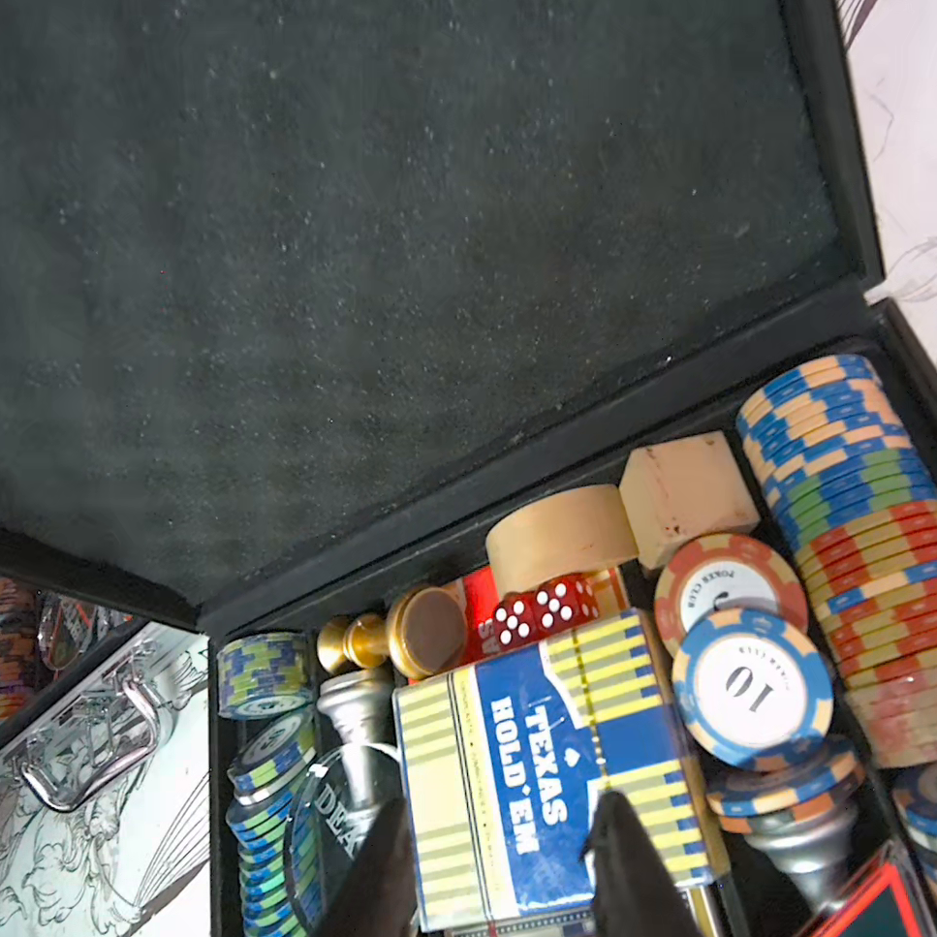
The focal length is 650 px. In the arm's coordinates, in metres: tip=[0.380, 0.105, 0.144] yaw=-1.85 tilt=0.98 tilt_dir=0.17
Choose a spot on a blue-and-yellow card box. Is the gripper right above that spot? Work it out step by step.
Blue-and-yellow card box: at (534, 776)
Spot straight below the gripper: (697, 795)
Error right in the picture ≈ -0.046 m
Error up in the picture ≈ 0.002 m
Picture right, in the arm's axes = (cos(yaw), sin(yaw)) = (cos(-1.85), sin(-1.85)) = (-0.276, -0.961)
Picture up, in the arm's axes = (-sin(yaw), cos(yaw)) = (0.961, -0.276)
Move = error right · picture right + error up · picture up = -0.046 · (-0.276, -0.961) + 0.002 · (0.961, -0.276) = (0.015, 0.044) m
Target = tip + move = (0.380, 0.105) + (0.015, 0.044) = (0.395, 0.149) m
Distance to move = √(0.015² + 0.044²) = 0.046 m
Lined up (within 0.02 m)? 0.046 ≥ 0.02, so no
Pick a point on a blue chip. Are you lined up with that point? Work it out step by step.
Blue chip: at (749, 688)
Spot straight below the gripper: (697, 795)
Error right in the picture ≈ 0.015 m
Error up in the picture ≈ 0.024 m
Picture right, in the arm's axes = (cos(yaw), sin(yaw)) = (cos(-1.85), sin(-1.85)) = (-0.276, -0.961)
Picture up, in the arm's axes = (-sin(yaw), cos(yaw)) = (0.961, -0.276)
Move = error right · picture right + error up · picture up = 0.015 · (-0.276, -0.961) + 0.024 · (0.961, -0.276) = (0.019, -0.021) m
Target = tip + move = (0.380, 0.105) + (0.019, -0.021) = (0.399, 0.084) m
Distance to move = √(0.019² + (-0.021)²) = 0.028 m
Lined up (within 0.02 m)? 0.028 ≥ 0.02, so no
